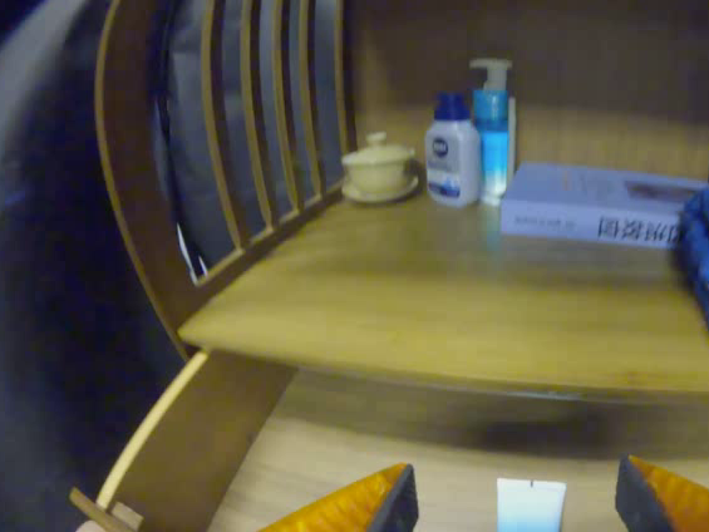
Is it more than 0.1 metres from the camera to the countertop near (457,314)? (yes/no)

Yes.

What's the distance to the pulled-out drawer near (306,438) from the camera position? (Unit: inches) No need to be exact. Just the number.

13

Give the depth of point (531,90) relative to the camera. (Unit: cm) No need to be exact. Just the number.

41

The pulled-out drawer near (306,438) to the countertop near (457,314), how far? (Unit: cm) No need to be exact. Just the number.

20

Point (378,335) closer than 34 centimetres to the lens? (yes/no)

Yes.

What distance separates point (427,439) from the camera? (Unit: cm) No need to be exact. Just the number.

30

